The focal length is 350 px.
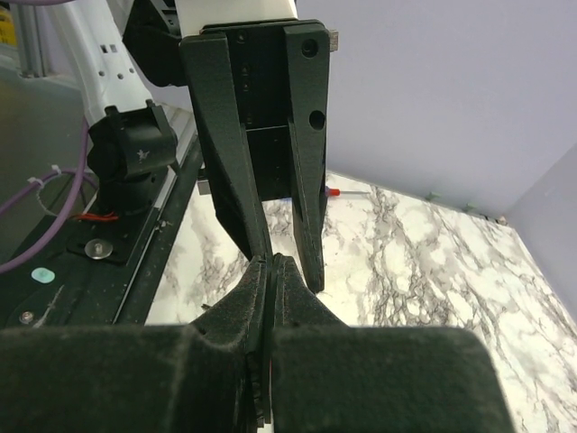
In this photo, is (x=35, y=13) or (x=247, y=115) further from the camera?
(x=35, y=13)

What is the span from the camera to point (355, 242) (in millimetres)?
590

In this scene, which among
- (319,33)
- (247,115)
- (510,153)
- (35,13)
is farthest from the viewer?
(510,153)

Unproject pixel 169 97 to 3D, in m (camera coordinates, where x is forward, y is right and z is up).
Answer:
(0.696, -0.242, 0.240)

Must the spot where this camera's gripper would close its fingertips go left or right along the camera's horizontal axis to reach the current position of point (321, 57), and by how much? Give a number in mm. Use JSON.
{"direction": "right", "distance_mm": 20}

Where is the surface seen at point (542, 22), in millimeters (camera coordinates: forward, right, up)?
(582, 418, 328)

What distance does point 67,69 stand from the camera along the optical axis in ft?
2.103

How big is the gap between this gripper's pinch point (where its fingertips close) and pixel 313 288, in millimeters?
23

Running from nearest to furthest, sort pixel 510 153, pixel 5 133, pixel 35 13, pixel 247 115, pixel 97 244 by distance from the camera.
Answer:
pixel 247 115
pixel 97 244
pixel 5 133
pixel 35 13
pixel 510 153

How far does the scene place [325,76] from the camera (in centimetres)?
16.6

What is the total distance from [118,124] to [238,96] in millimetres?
251

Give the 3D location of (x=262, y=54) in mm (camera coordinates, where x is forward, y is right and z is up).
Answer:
(167, -14, 78)

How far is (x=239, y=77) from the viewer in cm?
17.0

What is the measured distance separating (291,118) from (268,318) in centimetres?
11.2

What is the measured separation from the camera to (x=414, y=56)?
62.2 cm

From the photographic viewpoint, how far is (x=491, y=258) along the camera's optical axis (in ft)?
2.259

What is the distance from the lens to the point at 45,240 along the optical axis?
32.2cm

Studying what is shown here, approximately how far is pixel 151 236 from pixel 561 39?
739 millimetres

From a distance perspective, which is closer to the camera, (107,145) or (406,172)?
(107,145)

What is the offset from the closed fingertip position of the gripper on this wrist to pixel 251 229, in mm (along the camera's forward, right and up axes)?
(11, -12, 15)

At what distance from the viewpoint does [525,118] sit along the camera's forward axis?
69.5 cm

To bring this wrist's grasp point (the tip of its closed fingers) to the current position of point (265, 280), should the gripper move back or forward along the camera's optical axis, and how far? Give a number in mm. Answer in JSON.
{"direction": "back", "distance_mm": 37}

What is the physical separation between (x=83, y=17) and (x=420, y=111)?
57.4 centimetres

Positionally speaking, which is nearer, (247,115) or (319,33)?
(319,33)

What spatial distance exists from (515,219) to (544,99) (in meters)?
0.283

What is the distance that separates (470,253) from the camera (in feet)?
2.219

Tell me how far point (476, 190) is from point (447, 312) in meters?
0.392
